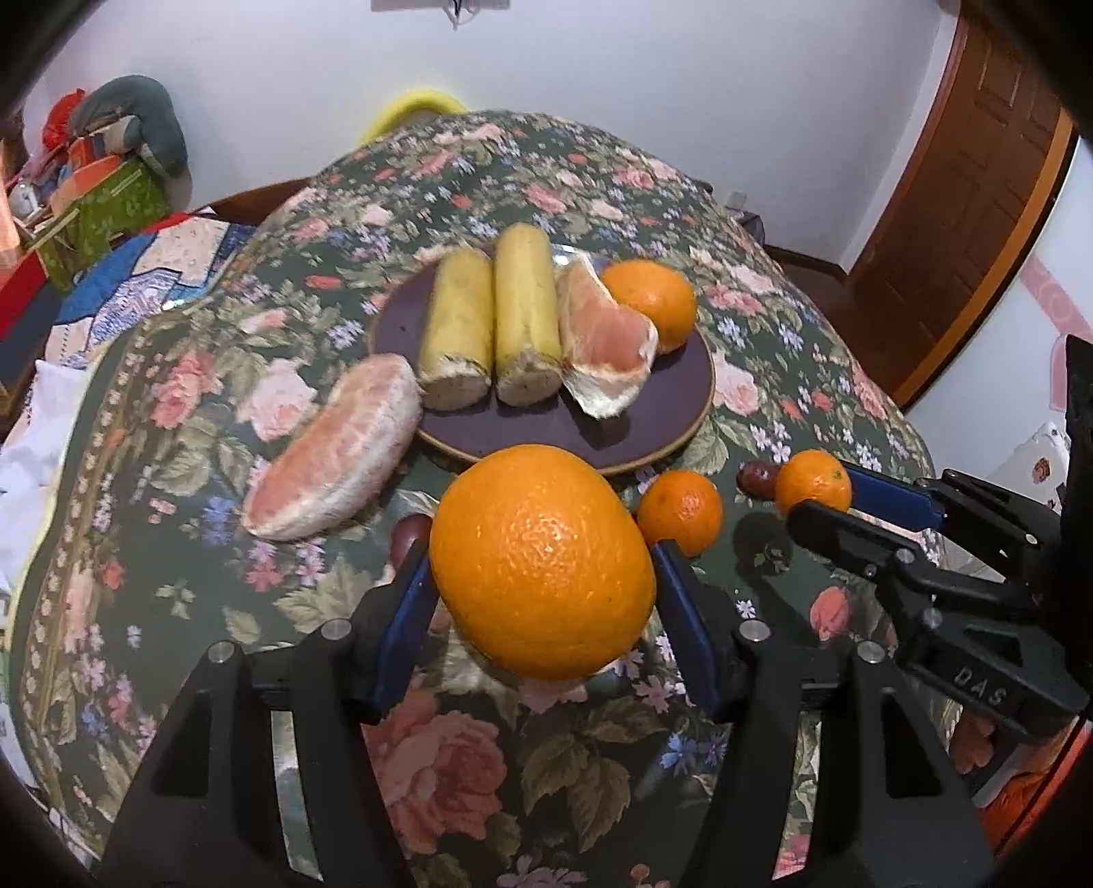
**Question:** Camera distance of the orange?
**Answer:** 8.3 in

**Question:** Ignore everything else; how wide is the pomelo segment?
**Answer:** 1.7 in

**Question:** Distance from the pomelo segment seen at (605, 342) to the dark plate seen at (479, 438)?
**Answer:** 2.9 in

